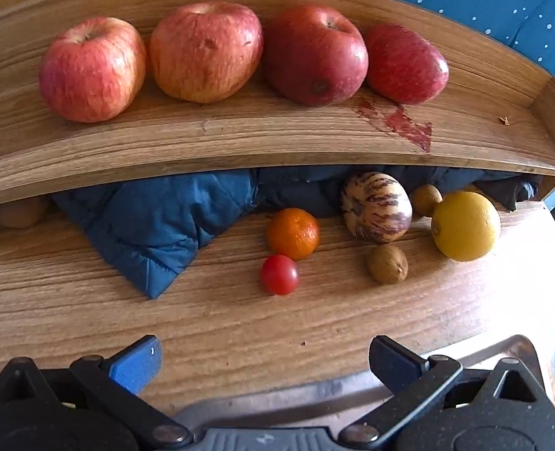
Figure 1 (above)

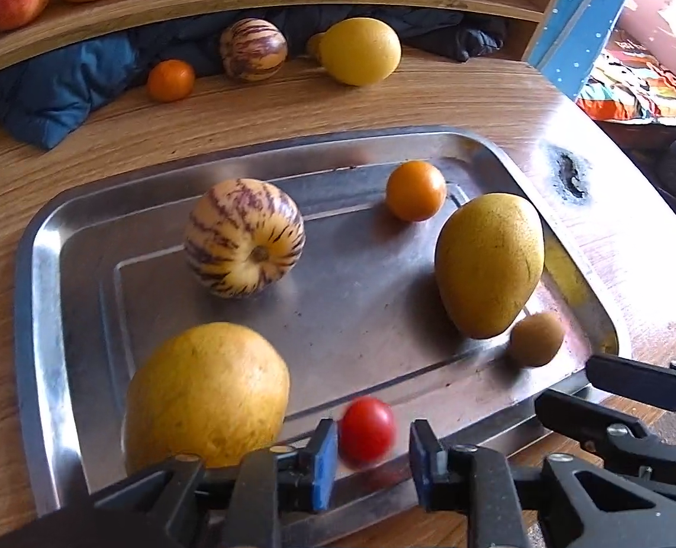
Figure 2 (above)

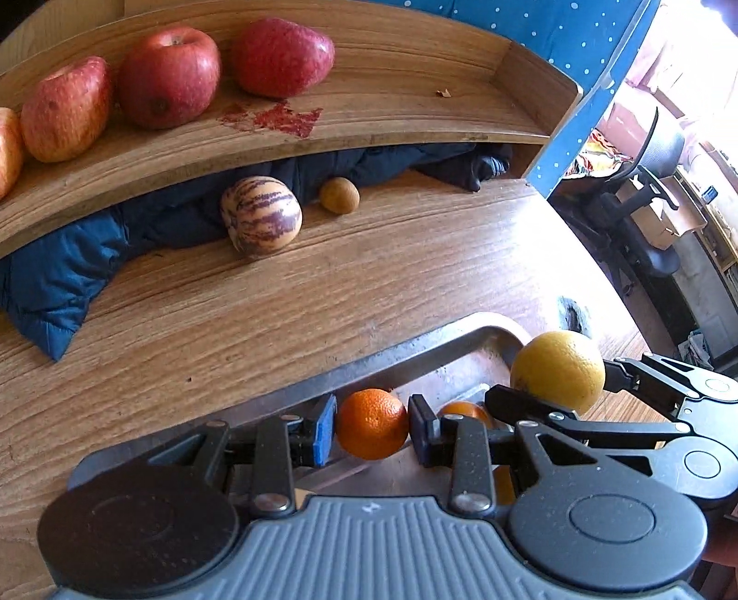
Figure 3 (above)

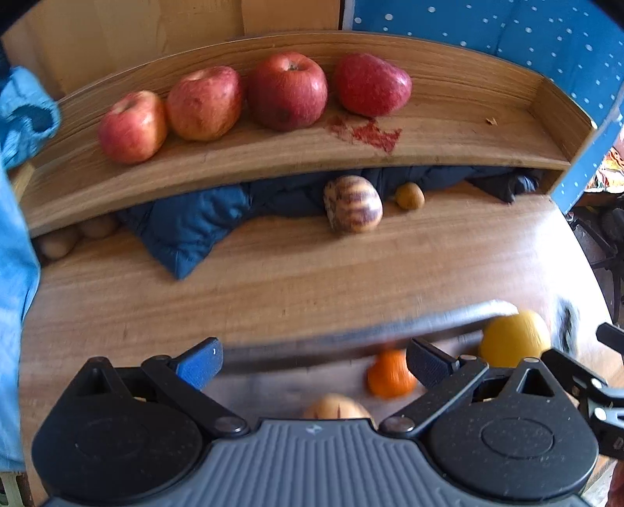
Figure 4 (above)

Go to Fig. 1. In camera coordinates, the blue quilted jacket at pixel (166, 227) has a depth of 18.0 centimetres.
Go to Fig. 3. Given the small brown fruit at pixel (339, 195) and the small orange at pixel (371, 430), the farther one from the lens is the small brown fruit.
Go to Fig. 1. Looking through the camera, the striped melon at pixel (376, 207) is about 20.1 centimetres away.
